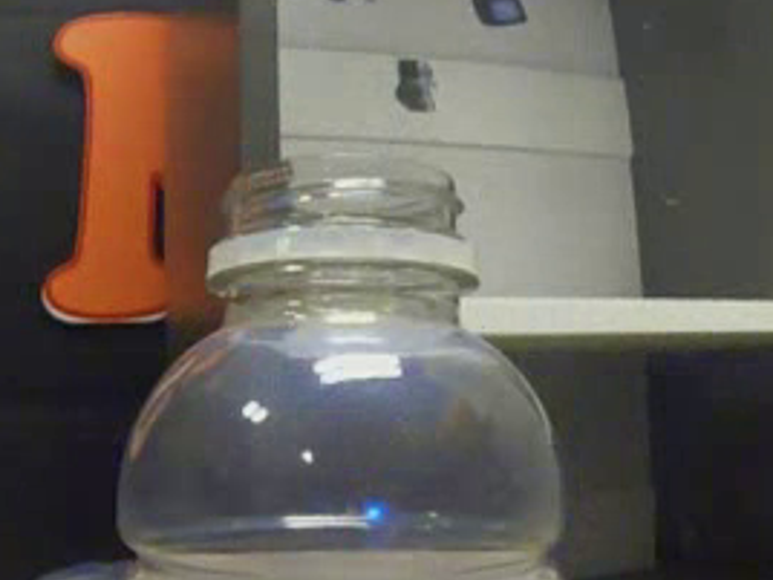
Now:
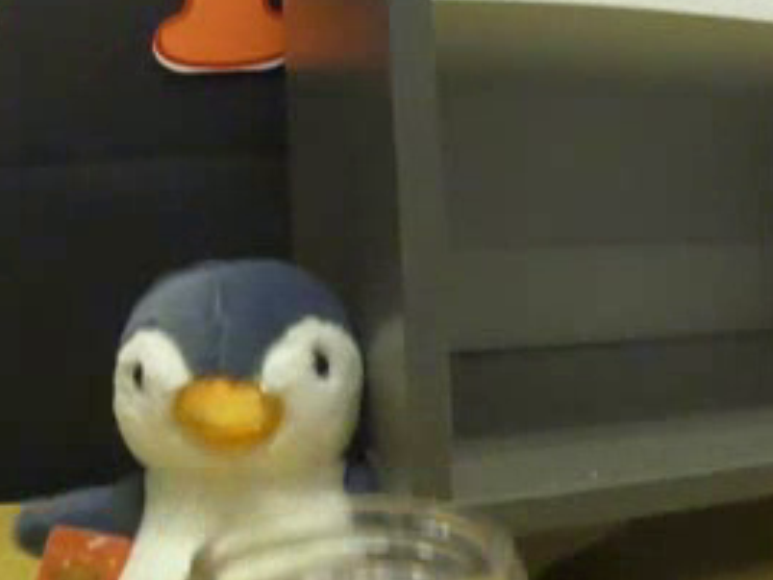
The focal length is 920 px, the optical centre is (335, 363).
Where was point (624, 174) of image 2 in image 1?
hidden
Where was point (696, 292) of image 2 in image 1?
[562, 537]
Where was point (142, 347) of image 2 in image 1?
out of view
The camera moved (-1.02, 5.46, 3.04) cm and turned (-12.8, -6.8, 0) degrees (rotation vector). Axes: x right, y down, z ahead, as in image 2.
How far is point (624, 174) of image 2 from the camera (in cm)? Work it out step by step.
In image 1: hidden, so can't triangulate
Depth ≈ 57.1 cm
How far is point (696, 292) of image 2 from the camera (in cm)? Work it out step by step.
In image 1: (562, 537)
Lens distortion: too large to triangulate
Depth ≈ 59.7 cm
